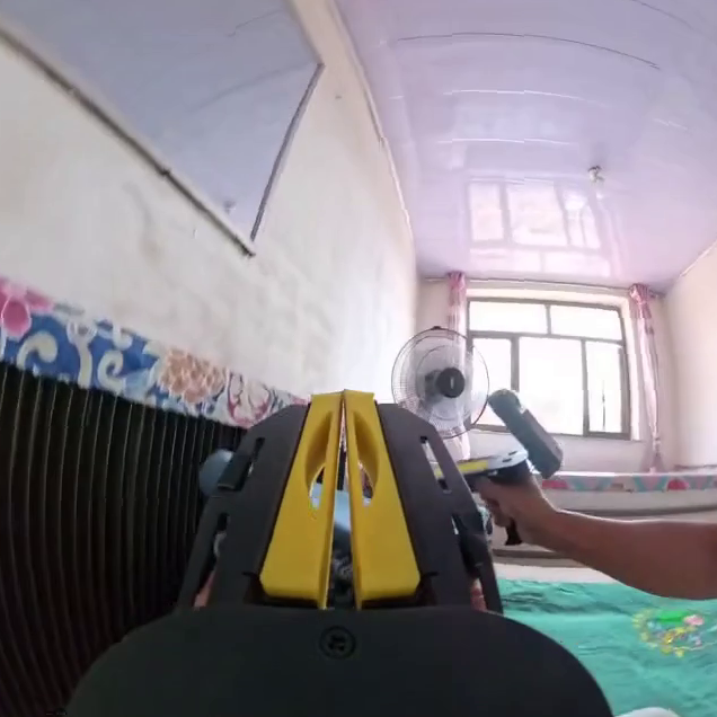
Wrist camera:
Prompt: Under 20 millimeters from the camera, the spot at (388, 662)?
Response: nope

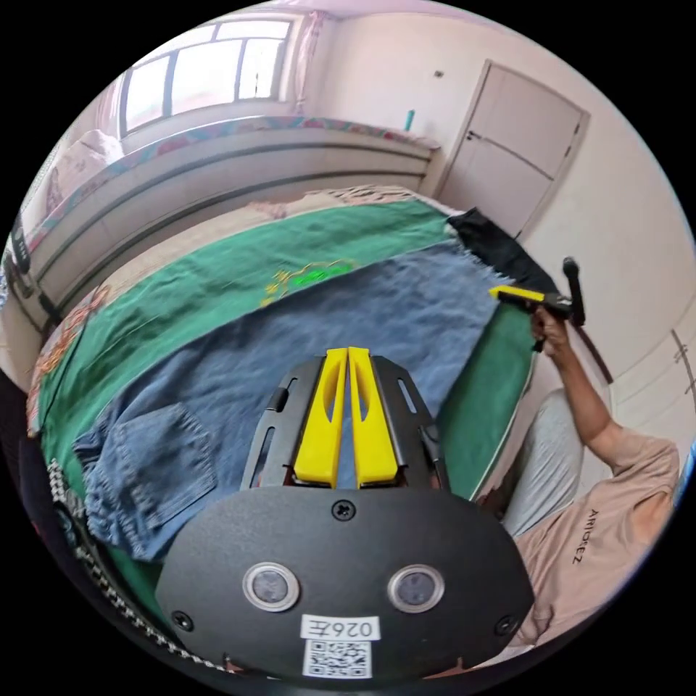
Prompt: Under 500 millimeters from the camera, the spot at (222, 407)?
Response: yep

